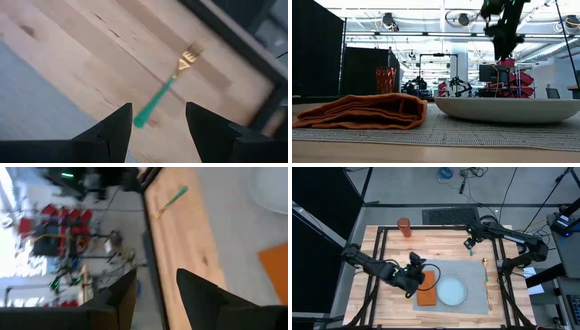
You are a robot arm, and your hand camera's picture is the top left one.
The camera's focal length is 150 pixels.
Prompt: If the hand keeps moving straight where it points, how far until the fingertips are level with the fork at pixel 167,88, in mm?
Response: Approx. 151 millimeters.

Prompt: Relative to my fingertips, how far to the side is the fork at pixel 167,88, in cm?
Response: Right 3.1 centimeters.

